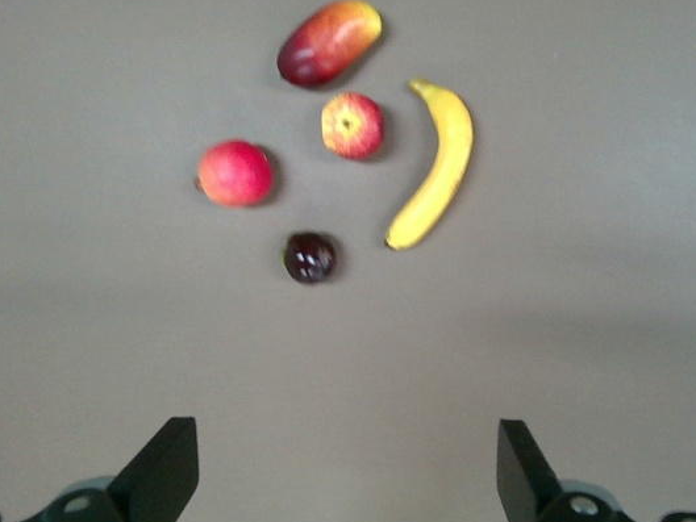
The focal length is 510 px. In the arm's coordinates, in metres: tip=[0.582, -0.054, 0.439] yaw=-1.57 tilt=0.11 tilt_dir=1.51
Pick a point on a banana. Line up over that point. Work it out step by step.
Banana: pixel (425, 207)
Where the gripper would land: (413, 274)
Gap right in the image ≈ 0.016 m
Gap up in the image ≈ 0.078 m
Image right, in the arm's axes = (cos(yaw), sin(yaw)) = (cos(-1.57), sin(-1.57)) = (0.001, -1.000)
Image up, in the arm's axes = (-sin(yaw), cos(yaw)) = (1.000, 0.001)
Move = gap right · image right + gap up · image up = 0.016 · (0.001, -1.000) + 0.078 · (1.000, 0.001) = (0.078, -0.016) m
Goal = tip + move = (0.582, -0.054) + (0.078, -0.016) = (0.660, -0.070) m
Length of the move = √(0.078² + (-0.016)²) = 0.080 m
Already lined up (within 0.02 m)? 0.080 ≥ 0.02, so no
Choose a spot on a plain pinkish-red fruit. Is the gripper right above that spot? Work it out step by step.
Plain pinkish-red fruit: pixel (233, 171)
Where the gripper would land: (413, 274)
Gap right in the image ≈ -0.187 m
Gap up in the image ≈ 0.120 m
Image right, in the arm's axes = (cos(yaw), sin(yaw)) = (cos(-1.57), sin(-1.57)) = (0.001, -1.000)
Image up, in the arm's axes = (-sin(yaw), cos(yaw)) = (1.000, 0.001)
Move = gap right · image right + gap up · image up = -0.187 · (0.001, -1.000) + 0.120 · (1.000, 0.001) = (0.120, 0.187) m
Goal = tip + move = (0.582, -0.054) + (0.120, 0.187) = (0.702, 0.133) m
Length of the move = √(0.120² + 0.187²) = 0.222 m
Lined up (within 0.02 m)? 0.222 ≥ 0.02, so no
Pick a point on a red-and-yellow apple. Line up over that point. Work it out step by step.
Red-and-yellow apple: pixel (353, 118)
Where the gripper would land: (413, 274)
Gap right in the image ≈ -0.057 m
Gap up in the image ≈ 0.171 m
Image right, in the arm's axes = (cos(yaw), sin(yaw)) = (cos(-1.57), sin(-1.57)) = (0.001, -1.000)
Image up, in the arm's axes = (-sin(yaw), cos(yaw)) = (1.000, 0.001)
Move = gap right · image right + gap up · image up = -0.057 · (0.001, -1.000) + 0.171 · (1.000, 0.001) = (0.171, 0.057) m
Goal = tip + move = (0.582, -0.054) + (0.171, 0.057) = (0.753, 0.003) m
Length of the move = √(0.171² + 0.057²) = 0.180 m
Already lined up (within 0.02 m)? 0.180 ≥ 0.02, so no
